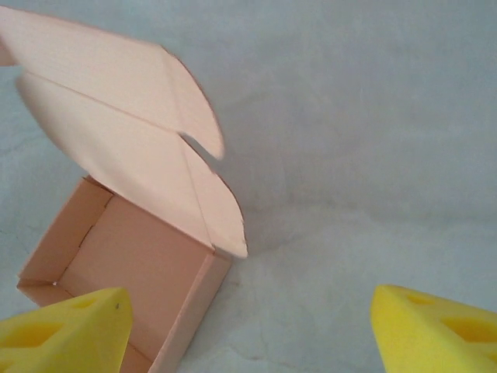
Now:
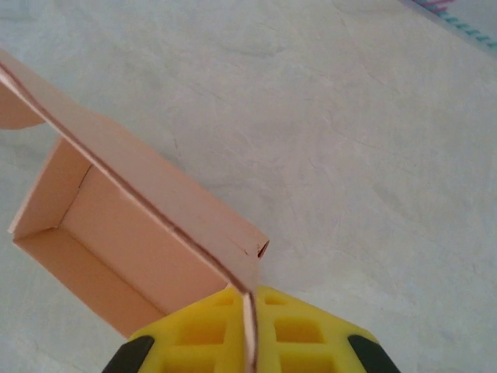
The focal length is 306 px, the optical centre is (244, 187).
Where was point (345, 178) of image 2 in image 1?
[356, 53]
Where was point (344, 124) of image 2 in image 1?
[340, 15]
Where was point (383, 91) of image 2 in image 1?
out of view
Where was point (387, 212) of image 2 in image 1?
[410, 62]
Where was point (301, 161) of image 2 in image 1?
[312, 56]
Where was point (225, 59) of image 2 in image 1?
[225, 16]
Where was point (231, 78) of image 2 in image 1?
[234, 26]
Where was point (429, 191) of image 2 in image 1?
[448, 28]
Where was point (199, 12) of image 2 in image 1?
out of view
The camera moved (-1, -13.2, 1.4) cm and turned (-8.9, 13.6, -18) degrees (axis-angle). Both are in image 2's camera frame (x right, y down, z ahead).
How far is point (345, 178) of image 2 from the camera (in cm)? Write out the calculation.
In image 1: (356, 53)
Lens distortion: small
Corrected for the turn = (356, 53) rotated by (8.9, -13.6, 18) degrees = (327, 36)
Parallax in y = 36 - 178 = -142 px
Pixels from centre = 36 - 187 = -151 px
Depth = (focal length × move down - pixels from centre × move ahead) / parallax = (306 × (-13.2) - (-151) × 1.4) / (-142) = (-4039.2 - (-211.4)) / (-142) = -3827.8 / (-142) = 27.0 cm
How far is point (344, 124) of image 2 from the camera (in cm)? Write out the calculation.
In image 1: (340, 15)
Lens distortion: small
Corrected for the turn = (340, 15) rotated by (8.9, -13.6, 18) degrees = (327, -9)
Parallax in y = -9 - 124 = -133 px
Pixels from centre = -9 - 187 = -196 px
Depth = (focal length × move down - pixels from centre × move ahead) / parallax = (306 × (-13.2) - (-196) × 1.4) / (-133) = (-4039.2 - (-274.4)) / (-133) = -3764.8 / (-133) = 28.3 cm
